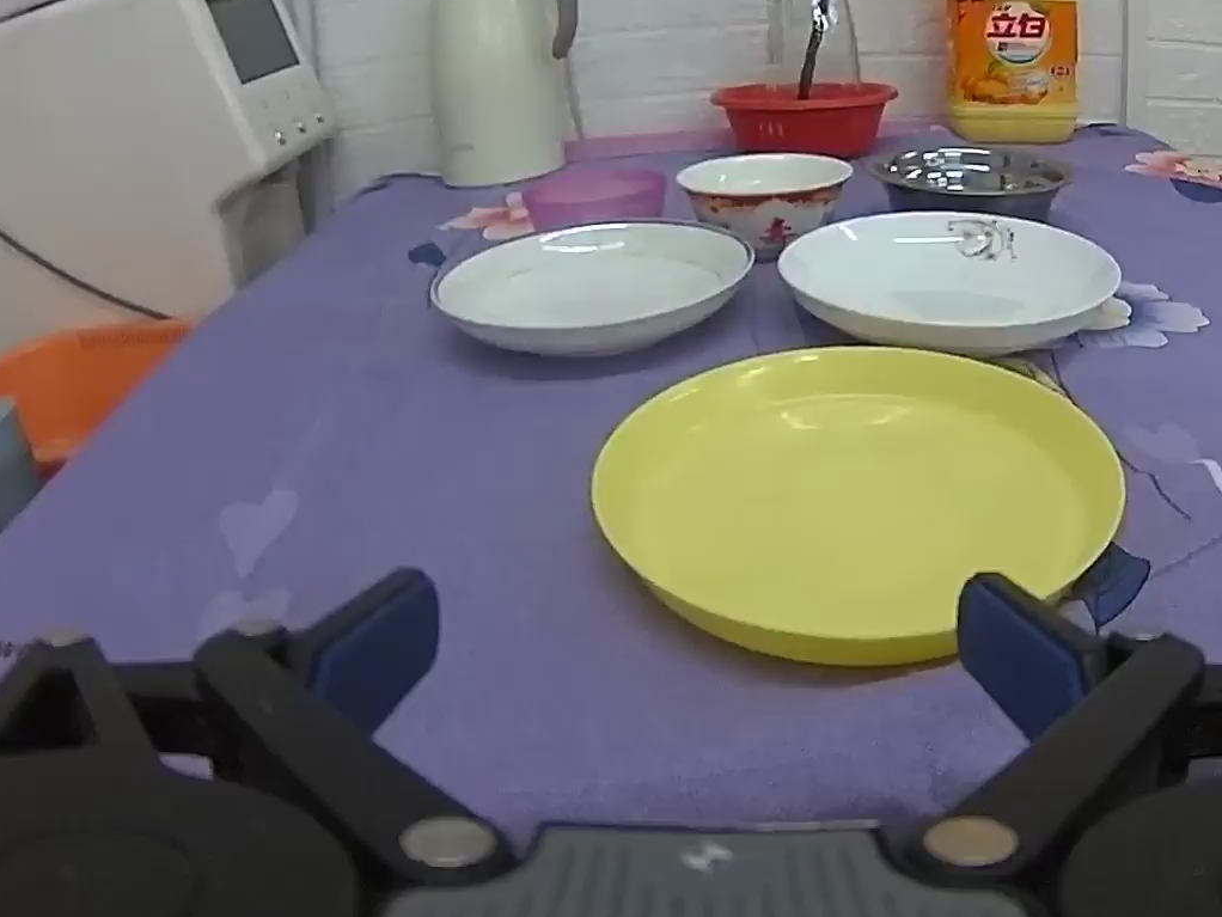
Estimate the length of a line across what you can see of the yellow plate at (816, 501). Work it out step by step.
Physical size: about 17.3 cm
Edge pixels: (593, 506), (1123, 506)
Size in pixels = 1123 - 593 = 530 px
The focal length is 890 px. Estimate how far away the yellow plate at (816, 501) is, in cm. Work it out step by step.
Distance = focal length * physical size / size in pixels = 890 * 17.3 / 530 = 29.1 cm
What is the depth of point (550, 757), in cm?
20.9
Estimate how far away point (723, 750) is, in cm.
21.0
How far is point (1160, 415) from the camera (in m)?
0.345
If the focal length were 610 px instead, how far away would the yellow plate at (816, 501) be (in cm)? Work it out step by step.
Distance = focal length * physical size / size in pixels = 610 * 17.3 / 530 = 19.9 cm
